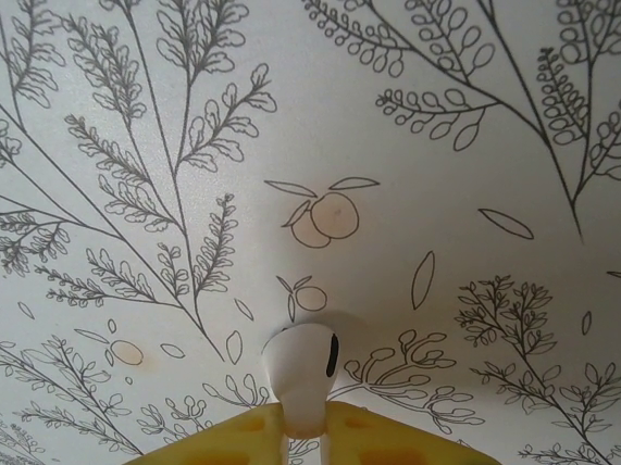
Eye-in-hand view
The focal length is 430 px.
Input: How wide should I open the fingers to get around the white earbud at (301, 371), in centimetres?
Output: 1.4 cm.
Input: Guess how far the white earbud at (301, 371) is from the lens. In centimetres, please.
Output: 8.8 cm.
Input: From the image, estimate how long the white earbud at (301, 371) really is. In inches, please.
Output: 0.9 in.
